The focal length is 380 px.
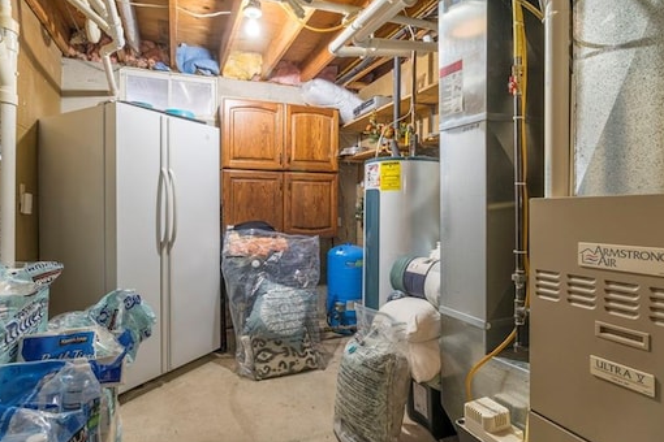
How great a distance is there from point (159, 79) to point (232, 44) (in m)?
0.80

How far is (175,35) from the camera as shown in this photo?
297 cm

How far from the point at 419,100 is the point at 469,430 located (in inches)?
89.9

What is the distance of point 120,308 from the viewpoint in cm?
172

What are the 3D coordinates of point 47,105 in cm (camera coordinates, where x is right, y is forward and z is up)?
(-215, 278, 87)

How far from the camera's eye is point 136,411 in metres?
2.20

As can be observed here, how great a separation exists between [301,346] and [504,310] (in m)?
1.65

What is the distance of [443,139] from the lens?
178 centimetres

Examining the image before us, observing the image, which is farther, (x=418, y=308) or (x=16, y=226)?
(x=16, y=226)

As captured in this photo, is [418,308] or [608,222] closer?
[608,222]

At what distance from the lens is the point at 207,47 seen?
3.55m

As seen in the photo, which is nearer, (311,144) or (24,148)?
(24,148)

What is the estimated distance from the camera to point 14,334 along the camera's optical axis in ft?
4.10

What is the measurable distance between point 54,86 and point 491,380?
356cm

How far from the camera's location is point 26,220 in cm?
241

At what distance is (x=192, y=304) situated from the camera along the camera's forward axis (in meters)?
2.86

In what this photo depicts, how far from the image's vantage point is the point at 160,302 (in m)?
2.62

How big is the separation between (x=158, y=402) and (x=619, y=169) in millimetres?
2558

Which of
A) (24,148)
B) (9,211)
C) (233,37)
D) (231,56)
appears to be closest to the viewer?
(9,211)

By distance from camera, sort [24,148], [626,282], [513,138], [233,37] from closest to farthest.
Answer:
1. [626,282]
2. [513,138]
3. [24,148]
4. [233,37]

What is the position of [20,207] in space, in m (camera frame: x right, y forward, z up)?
(-1.93, 2.29, 0.09)

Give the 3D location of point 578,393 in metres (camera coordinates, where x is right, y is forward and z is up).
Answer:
(0.56, 0.91, -0.39)

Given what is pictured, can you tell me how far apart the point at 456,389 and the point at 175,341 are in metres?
1.95
